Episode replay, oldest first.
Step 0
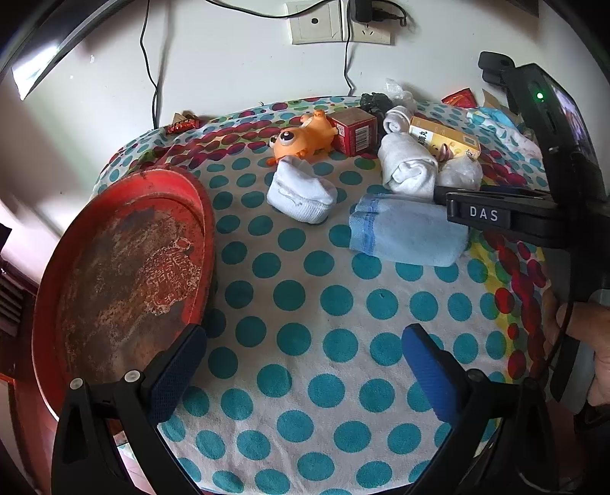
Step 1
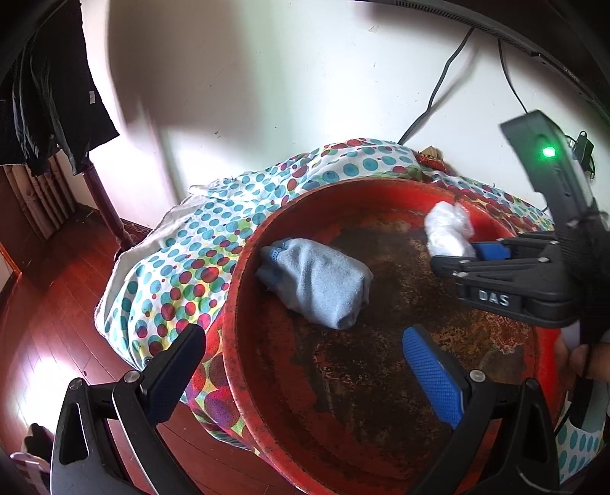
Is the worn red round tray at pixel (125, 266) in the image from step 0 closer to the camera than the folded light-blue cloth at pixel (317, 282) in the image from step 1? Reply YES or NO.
NO
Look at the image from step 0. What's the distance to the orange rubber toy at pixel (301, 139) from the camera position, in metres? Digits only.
0.220
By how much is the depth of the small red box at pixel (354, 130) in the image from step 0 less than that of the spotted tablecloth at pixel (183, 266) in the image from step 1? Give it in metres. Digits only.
0.115
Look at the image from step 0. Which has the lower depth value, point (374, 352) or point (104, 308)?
point (374, 352)
